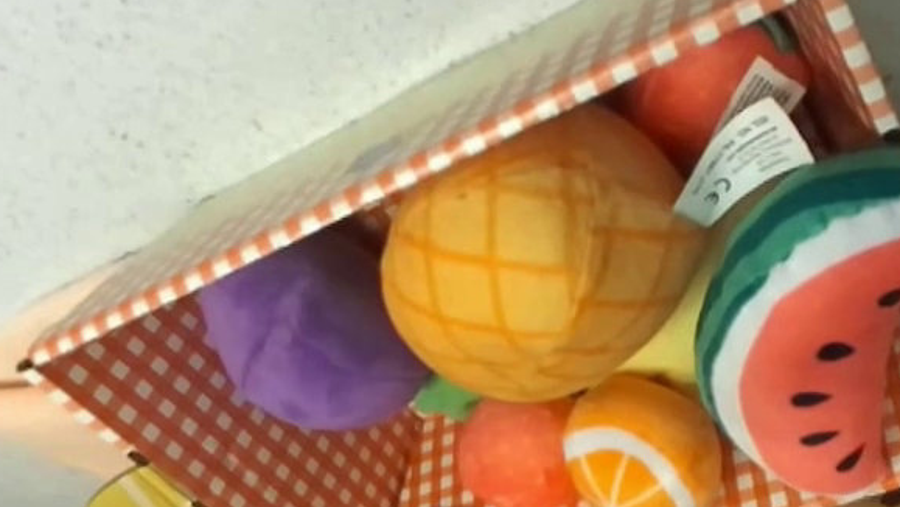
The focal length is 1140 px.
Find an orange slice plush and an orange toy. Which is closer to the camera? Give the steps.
Orange slice plush: at (644, 448), depth ≈ 36.6 cm
Orange toy: at (505, 448), depth ≈ 40.3 cm
Comparison: 36.6 < 40.3
Closer: orange slice plush
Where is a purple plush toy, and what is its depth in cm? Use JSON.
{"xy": [325, 370], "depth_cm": 37.2}
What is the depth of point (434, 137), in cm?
28.4
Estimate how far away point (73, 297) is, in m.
0.468
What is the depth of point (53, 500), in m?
0.573
